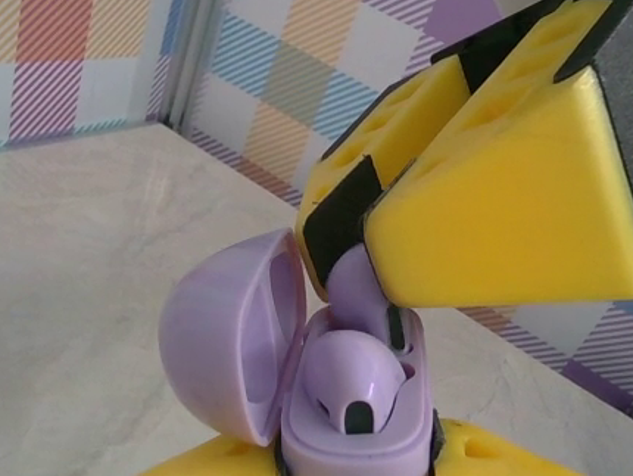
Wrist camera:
**Question:** How far is the lavender charging case at (349, 473) from where the picture was taken? Reply in plain English.
**Answer:** Around 2.6 in.

**Question:** Can you estimate how far the spot at pixel (228, 320) is from the lavender charging case at (349, 473)? Reply in plain English.
**Answer:** Roughly 0.9 in in a straight line.

**Question:** Tell me how far it is between the spot at pixel (558, 434) and the spot at pixel (449, 386). Reply in plain English.
**Answer:** Roughly 4.6 in.

**Question:** What is the depth value of the spot at pixel (343, 214)? Reply in plain English.
**Answer:** Looks like 4.1 in.

